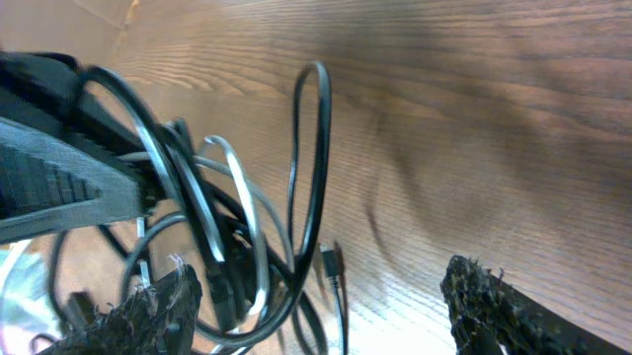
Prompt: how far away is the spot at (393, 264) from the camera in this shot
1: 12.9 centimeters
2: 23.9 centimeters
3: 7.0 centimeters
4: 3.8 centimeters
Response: 2: 23.9 centimeters

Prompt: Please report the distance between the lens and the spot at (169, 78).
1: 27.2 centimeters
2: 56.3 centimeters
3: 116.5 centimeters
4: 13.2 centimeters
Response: 2: 56.3 centimeters

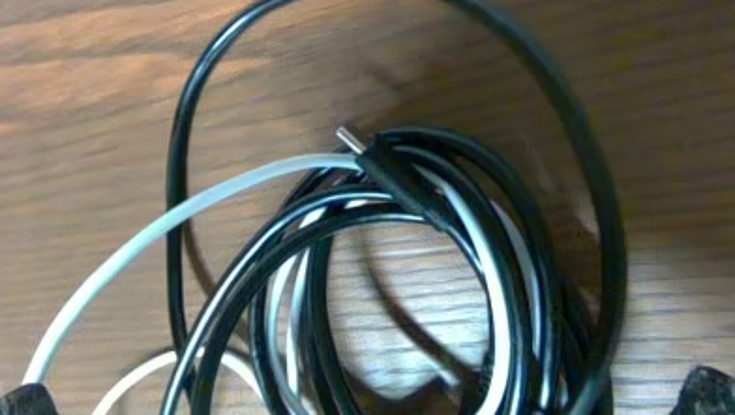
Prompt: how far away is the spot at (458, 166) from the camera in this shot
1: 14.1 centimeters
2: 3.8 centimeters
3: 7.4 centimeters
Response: 1: 14.1 centimeters

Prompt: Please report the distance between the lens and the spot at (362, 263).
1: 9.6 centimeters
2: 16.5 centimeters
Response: 2: 16.5 centimeters

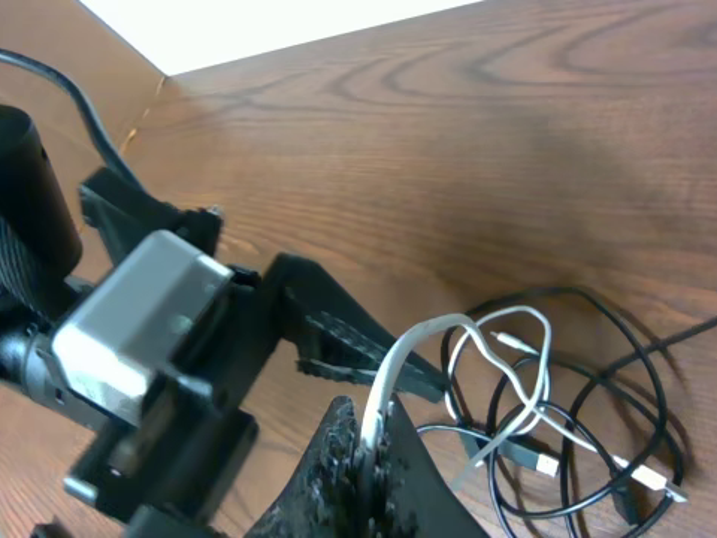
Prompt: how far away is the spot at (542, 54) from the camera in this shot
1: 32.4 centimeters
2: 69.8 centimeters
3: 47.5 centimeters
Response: 3: 47.5 centimeters

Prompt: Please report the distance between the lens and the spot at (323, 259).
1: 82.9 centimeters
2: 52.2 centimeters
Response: 2: 52.2 centimeters

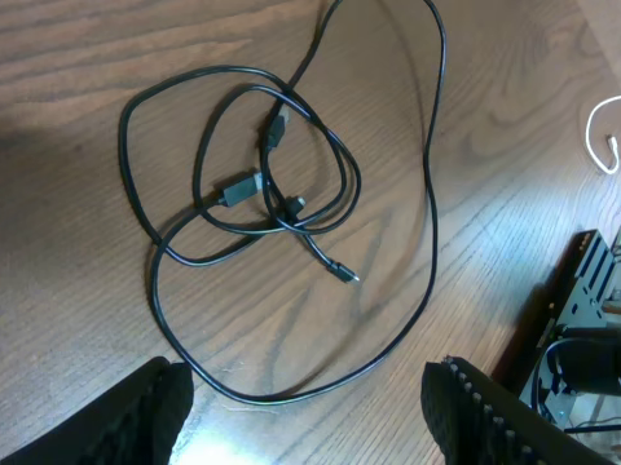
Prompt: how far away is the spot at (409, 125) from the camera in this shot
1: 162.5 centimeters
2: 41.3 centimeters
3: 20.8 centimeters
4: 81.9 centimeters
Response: 2: 41.3 centimeters

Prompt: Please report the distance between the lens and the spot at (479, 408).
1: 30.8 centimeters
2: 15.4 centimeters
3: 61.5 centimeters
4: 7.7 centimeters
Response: 4: 7.7 centimeters

